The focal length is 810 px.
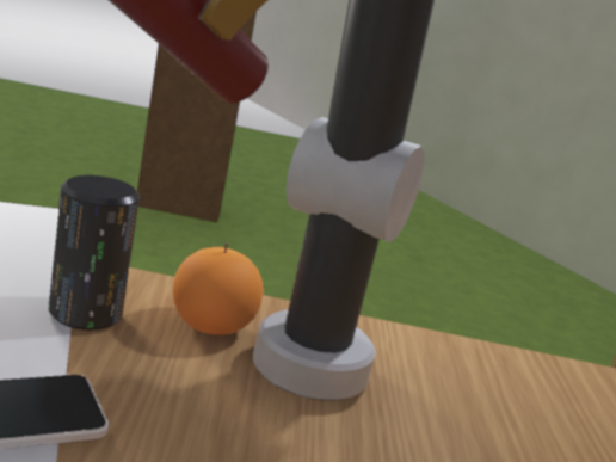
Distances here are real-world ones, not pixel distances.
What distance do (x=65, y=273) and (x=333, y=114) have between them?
0.260 m

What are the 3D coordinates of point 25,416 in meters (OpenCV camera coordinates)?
(-0.194, 0.128, 0.545)

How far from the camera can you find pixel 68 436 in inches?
21.23

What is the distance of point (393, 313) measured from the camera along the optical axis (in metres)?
2.934

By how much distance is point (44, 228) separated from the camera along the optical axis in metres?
0.873

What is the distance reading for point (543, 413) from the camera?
733mm

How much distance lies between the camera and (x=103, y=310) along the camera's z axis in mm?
683

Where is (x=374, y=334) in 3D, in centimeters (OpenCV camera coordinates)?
(6.5, 10.2, 80.7)

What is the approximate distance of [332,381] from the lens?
2.167 ft

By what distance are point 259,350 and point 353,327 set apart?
8.2 centimetres

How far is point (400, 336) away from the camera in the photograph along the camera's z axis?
0.817 m

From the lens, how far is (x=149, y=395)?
0.620 metres

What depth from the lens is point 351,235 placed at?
63.9 cm

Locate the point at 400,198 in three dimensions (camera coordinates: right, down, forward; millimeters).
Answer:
(71, -25, 630)
